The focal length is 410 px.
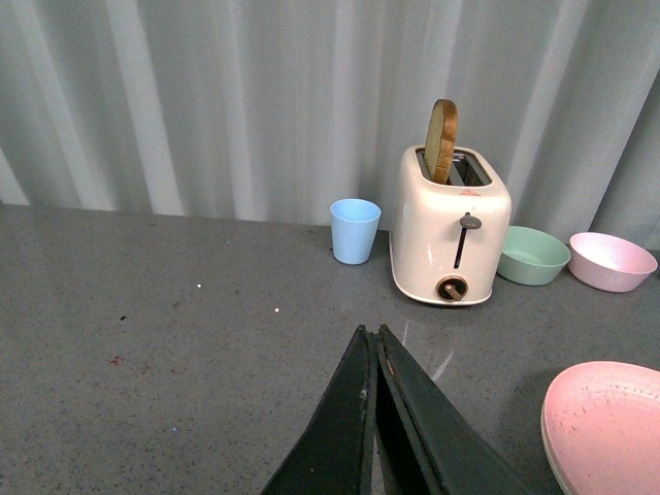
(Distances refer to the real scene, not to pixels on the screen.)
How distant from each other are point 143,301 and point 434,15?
21.69 inches

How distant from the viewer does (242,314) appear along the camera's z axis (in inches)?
21.17

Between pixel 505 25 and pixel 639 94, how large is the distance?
213mm

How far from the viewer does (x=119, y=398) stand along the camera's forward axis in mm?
416

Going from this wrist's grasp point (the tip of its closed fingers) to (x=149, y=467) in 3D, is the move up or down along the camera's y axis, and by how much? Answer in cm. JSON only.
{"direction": "down", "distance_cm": 16.5}

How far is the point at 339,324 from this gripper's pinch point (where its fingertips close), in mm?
430

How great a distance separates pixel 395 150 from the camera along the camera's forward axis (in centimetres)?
68.1

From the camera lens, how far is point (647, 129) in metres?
0.630

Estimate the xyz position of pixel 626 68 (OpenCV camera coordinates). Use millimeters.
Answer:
(410, -256, 564)

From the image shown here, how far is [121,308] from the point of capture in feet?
1.766

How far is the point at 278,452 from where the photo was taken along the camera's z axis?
37.2 cm

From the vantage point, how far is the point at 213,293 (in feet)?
1.881

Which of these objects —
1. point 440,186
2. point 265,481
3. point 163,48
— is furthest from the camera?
point 163,48

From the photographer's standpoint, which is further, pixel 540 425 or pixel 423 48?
pixel 423 48

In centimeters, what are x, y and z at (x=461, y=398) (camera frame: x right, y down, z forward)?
(13.9, 15.3, 43.1)

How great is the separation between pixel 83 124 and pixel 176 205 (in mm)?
200

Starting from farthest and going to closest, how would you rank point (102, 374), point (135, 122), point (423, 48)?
1. point (135, 122)
2. point (423, 48)
3. point (102, 374)

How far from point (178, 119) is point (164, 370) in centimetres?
43.1

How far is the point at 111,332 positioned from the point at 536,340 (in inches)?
20.69

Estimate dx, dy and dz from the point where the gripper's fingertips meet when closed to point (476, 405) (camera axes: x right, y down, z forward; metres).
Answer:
(0.144, 0.136, 0.323)

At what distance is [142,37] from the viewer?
0.608 meters

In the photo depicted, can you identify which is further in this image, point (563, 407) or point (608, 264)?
point (608, 264)

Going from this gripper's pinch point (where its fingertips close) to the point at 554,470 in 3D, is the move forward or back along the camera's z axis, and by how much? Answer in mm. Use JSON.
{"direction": "forward", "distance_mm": 244}

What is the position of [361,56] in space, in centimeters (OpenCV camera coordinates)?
(4.7, -29.2, 60.6)

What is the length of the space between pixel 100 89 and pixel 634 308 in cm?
89.3

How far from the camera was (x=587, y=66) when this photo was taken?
0.597 metres
